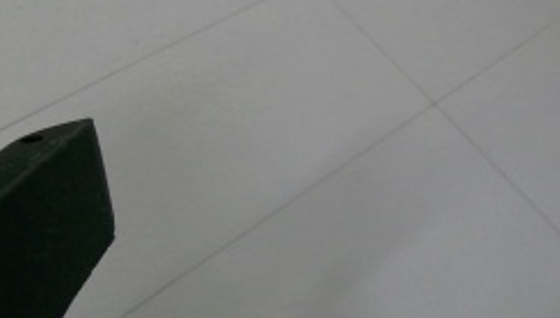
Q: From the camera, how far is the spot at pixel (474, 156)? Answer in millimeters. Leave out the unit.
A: 207
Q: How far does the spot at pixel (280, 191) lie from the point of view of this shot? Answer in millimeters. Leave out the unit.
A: 196
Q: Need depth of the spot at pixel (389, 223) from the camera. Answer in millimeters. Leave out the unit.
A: 191
